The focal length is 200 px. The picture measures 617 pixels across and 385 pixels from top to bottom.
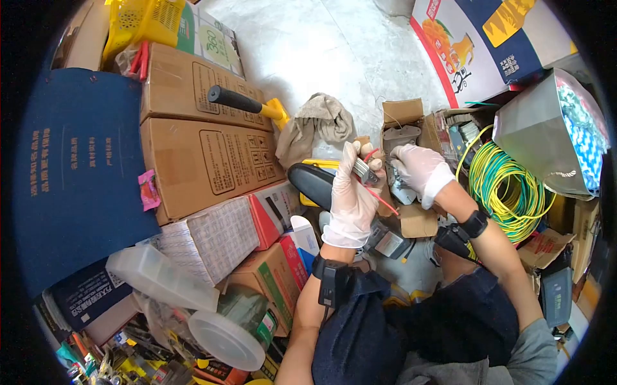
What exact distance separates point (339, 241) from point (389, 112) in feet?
0.84

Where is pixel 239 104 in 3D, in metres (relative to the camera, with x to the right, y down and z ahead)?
(-0.140, -0.176, 0.321)

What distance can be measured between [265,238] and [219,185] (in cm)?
12.0

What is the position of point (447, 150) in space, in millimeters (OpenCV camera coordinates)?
(341, -123, 410)

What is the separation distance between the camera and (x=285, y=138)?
0.50 meters

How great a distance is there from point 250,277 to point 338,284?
4.91 inches

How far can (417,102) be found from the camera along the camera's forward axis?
30.1 cm

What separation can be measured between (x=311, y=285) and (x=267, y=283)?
0.241 feet

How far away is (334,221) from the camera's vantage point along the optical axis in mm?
279

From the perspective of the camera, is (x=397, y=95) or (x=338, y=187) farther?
(x=397, y=95)

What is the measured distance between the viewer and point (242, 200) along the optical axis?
0.998 feet

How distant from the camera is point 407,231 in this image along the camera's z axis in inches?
15.03

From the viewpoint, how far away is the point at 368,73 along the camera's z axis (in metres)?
0.47

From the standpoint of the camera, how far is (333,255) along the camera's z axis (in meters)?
0.29

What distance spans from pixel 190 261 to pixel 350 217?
0.726ft

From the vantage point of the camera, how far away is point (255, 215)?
320mm

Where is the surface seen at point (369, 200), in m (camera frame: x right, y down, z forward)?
(0.083, 0.002, 0.283)

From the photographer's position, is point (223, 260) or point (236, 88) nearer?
point (223, 260)

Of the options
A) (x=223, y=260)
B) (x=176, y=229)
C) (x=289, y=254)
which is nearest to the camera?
(x=176, y=229)

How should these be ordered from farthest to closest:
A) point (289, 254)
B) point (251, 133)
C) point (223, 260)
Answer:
point (251, 133) → point (289, 254) → point (223, 260)

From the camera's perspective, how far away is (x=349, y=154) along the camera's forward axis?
24.9 centimetres

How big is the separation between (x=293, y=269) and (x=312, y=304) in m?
0.09
